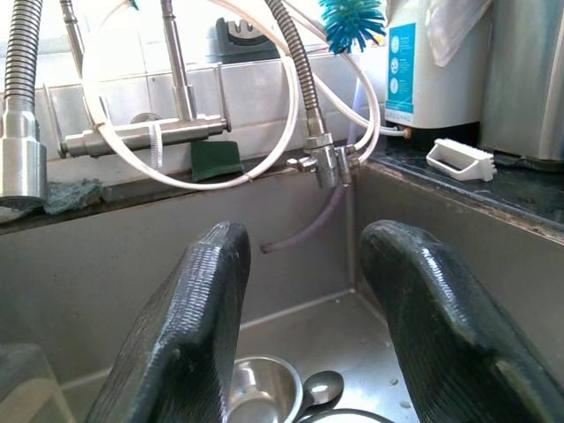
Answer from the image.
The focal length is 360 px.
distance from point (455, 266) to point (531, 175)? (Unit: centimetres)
Around 33 centimetres.
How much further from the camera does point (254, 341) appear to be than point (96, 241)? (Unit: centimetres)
Around 9 centimetres.
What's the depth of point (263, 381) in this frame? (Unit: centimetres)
Around 39 centimetres.
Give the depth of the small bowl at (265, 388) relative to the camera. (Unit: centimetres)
Around 39 centimetres.
